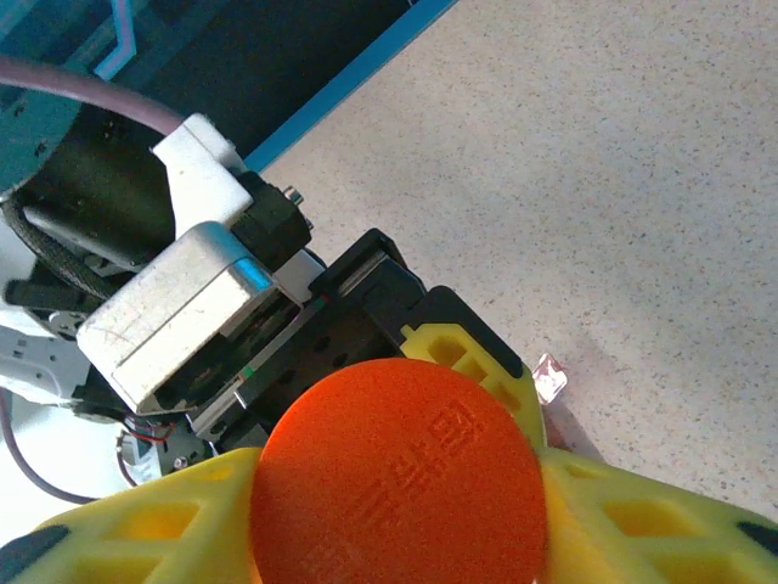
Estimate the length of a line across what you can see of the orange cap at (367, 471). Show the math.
Real size ≈ 4.7 cm
Edges: (255, 471), (539, 471)
Size in the image = 539 − 255 = 284 px
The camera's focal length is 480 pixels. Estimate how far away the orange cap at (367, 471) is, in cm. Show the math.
Distance from the camera = focal length × real size / size in the image = 480 × 4.7 / 284 = 7.9 cm
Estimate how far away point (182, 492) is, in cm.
7.2
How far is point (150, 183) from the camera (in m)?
0.172
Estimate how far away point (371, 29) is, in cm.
70.1
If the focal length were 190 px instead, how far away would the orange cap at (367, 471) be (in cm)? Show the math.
Distance from the camera = focal length × real size / size in the image = 190 × 4.7 / 284 = 3.1 cm
